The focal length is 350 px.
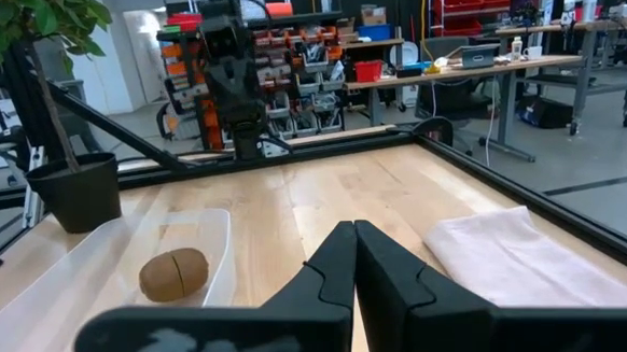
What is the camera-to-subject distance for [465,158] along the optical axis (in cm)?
61.0

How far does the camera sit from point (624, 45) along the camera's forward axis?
3582mm

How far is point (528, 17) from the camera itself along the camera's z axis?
132.57 inches

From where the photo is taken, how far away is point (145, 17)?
454.4cm

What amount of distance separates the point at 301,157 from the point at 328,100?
5.006 feet

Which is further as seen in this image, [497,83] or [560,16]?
[560,16]

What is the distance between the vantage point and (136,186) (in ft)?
2.23

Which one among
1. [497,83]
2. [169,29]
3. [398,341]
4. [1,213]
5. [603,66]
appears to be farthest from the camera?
[603,66]

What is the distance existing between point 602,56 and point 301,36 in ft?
11.16

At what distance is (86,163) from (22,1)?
26.4 cm

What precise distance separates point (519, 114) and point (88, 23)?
401.0 centimetres

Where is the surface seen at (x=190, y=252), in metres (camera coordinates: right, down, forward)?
(-0.127, 0.079, 0.358)

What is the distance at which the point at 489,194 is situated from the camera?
500 mm

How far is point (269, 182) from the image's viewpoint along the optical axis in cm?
63.6

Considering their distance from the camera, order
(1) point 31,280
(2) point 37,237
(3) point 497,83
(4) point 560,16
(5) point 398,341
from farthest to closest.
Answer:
(4) point 560,16 → (3) point 497,83 → (2) point 37,237 → (1) point 31,280 → (5) point 398,341

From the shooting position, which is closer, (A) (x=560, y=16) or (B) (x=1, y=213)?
(B) (x=1, y=213)

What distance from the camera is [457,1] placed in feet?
13.47

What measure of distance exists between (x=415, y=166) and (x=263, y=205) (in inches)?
11.23

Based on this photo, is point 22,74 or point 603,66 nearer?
point 22,74

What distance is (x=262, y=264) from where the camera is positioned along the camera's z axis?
0.40 meters

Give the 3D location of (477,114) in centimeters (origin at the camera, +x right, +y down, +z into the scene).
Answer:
(136.0, -50.8, 283.9)

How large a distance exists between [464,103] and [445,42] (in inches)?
21.04

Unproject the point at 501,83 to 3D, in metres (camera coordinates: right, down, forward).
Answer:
(1.516, -0.747, 2.753)
